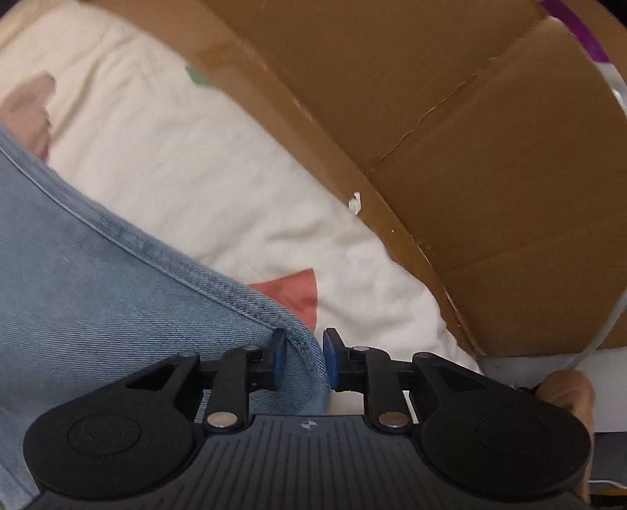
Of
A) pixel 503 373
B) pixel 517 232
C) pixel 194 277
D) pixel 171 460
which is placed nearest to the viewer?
pixel 171 460

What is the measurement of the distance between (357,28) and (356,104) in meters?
0.059

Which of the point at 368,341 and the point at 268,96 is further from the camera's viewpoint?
the point at 268,96

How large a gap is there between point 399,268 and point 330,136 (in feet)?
0.384

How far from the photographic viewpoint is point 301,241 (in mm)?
166

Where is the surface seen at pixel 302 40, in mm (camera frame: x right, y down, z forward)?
(-7, -177, 180)

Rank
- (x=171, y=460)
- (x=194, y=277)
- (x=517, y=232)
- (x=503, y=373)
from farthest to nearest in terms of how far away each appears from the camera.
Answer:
1. (x=503, y=373)
2. (x=517, y=232)
3. (x=194, y=277)
4. (x=171, y=460)

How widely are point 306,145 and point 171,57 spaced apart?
0.136 meters

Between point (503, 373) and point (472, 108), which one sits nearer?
point (472, 108)

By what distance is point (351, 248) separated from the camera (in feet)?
0.573

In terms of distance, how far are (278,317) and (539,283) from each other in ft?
0.534

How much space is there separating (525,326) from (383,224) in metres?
0.133

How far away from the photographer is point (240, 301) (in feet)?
0.412

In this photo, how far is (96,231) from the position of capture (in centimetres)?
10.8

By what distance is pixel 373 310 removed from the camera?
0.547 feet

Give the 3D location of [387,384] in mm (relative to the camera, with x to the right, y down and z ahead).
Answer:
(20, 31, 70)

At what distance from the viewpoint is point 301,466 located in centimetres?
4.2

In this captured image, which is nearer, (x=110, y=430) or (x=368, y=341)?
(x=110, y=430)

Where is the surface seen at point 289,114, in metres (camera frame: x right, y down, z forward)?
(-0.017, -0.116, 0.204)

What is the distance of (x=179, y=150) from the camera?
0.153 metres

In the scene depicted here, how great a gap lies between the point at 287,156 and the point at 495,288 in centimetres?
17.1

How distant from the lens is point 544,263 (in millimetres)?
137

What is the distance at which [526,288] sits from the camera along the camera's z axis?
15.4 centimetres
